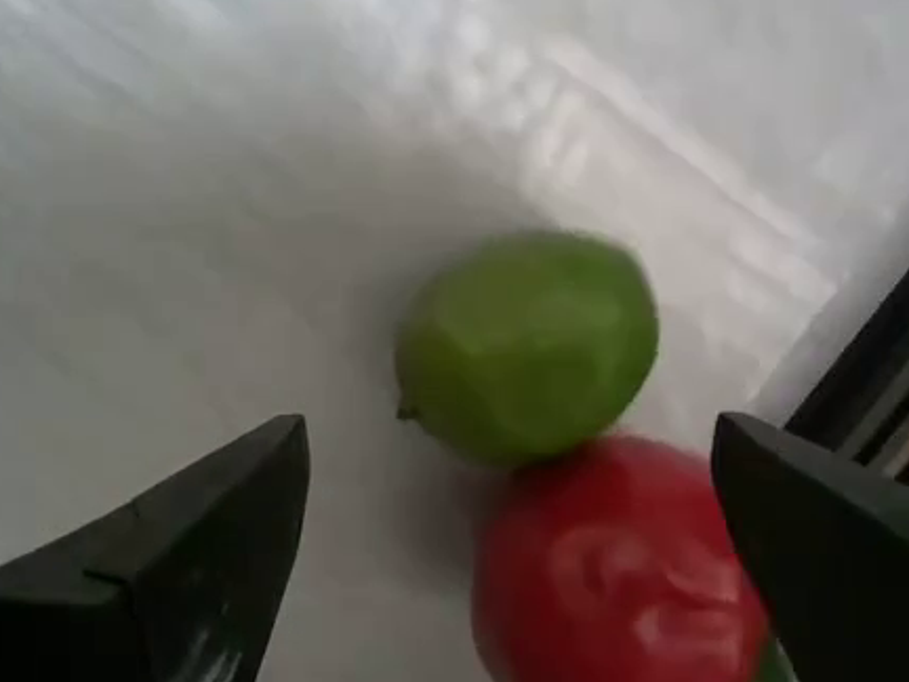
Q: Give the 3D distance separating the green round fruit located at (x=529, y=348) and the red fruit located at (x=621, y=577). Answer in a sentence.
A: The distance separating the green round fruit located at (x=529, y=348) and the red fruit located at (x=621, y=577) is roughly 4.6 centimeters.
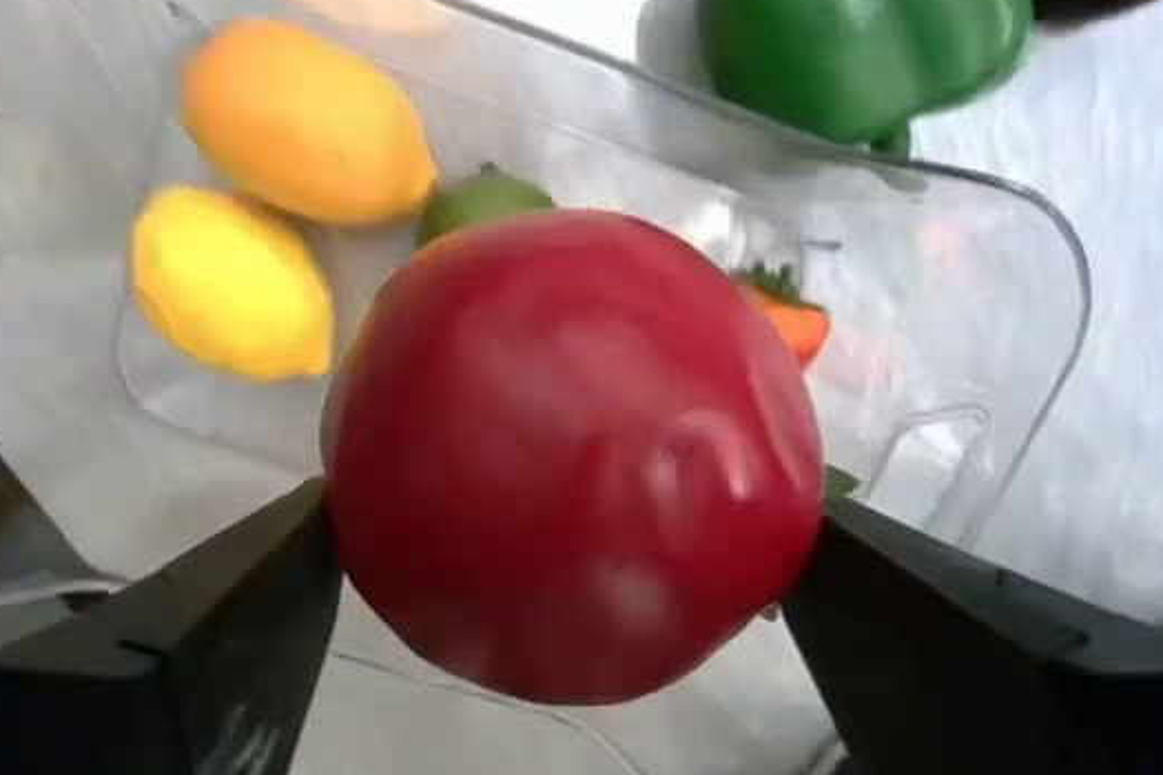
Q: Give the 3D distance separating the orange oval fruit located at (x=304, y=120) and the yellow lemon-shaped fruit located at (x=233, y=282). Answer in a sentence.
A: The distance separating the orange oval fruit located at (x=304, y=120) and the yellow lemon-shaped fruit located at (x=233, y=282) is roughly 5.1 centimeters.
